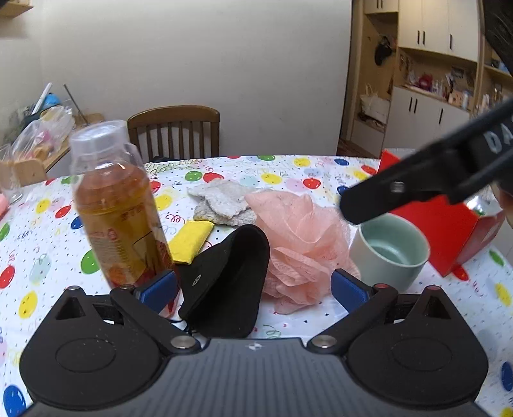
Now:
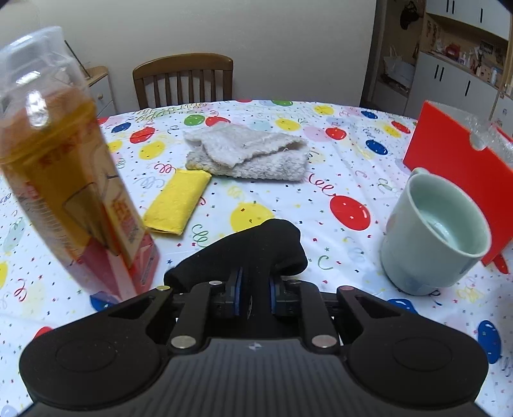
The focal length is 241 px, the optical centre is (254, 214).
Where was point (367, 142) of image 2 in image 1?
[338, 188]
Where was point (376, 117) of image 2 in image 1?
[347, 164]
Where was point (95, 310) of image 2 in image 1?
hidden
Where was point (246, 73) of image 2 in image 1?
[231, 124]
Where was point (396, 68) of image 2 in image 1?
[372, 105]
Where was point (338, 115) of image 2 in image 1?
[314, 166]
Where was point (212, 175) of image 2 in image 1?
[214, 224]
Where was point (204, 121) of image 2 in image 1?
[202, 177]
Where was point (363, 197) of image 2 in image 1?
hidden
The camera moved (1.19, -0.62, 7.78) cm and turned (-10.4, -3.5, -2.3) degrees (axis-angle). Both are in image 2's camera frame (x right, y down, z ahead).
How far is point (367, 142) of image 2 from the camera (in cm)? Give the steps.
Match in image 1: (338, 188)
Lens distortion: too large to triangulate
Depth by eye ≈ 34.9 cm
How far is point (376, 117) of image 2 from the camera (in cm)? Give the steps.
Match in image 1: (347, 164)
Lens distortion: too large to triangulate
Depth by eye ≈ 43.2 cm
